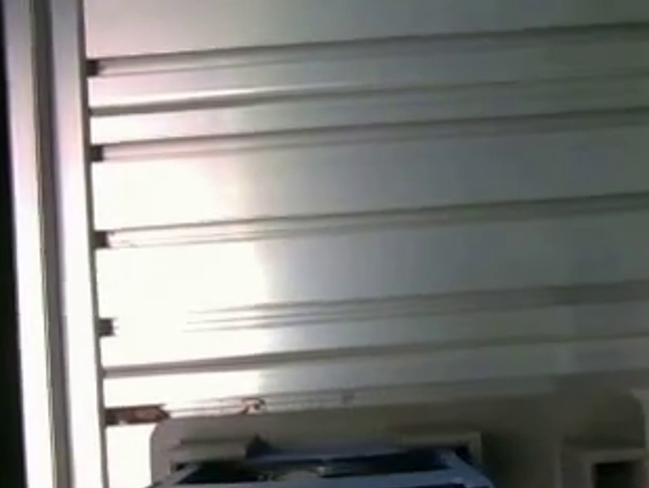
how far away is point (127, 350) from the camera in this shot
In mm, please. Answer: 373 mm
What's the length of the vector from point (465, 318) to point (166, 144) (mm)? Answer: 156 mm
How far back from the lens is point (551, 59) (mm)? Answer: 381 mm
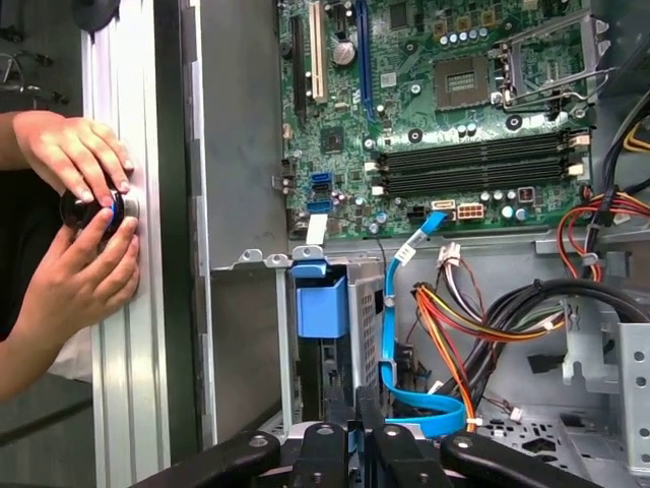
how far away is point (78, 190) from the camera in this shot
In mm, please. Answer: 411 mm
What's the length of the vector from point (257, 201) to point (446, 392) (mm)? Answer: 203 mm
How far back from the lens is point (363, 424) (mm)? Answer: 125 mm
